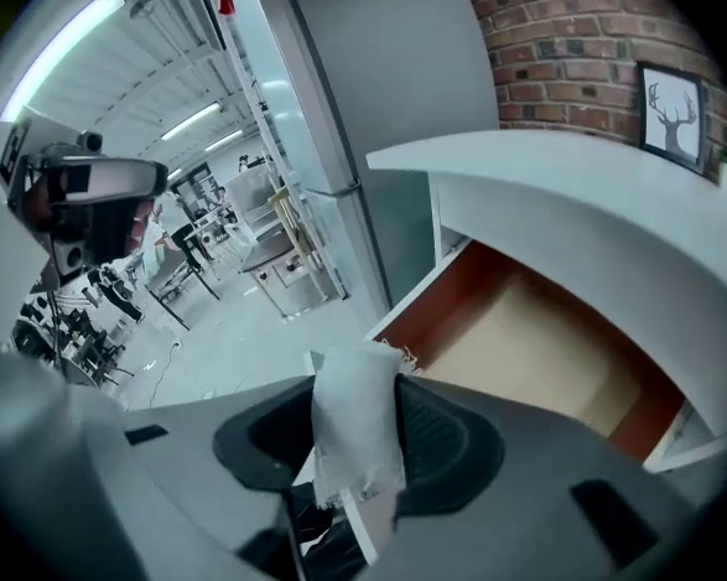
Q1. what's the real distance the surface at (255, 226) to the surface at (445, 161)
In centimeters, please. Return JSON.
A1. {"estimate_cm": 150.8}

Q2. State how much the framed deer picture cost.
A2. Can't tell from the photo.

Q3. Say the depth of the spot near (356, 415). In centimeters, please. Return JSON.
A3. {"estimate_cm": 8.6}

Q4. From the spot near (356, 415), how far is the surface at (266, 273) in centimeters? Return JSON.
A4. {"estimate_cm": 174.4}

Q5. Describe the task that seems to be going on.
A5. Putting a white cloth in a drawer, or taking it out.

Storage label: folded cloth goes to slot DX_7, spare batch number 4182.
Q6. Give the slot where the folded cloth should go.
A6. The folded cloth should go to slot DX_7.

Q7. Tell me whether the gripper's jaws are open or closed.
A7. The gripper is closed on something it is holding.

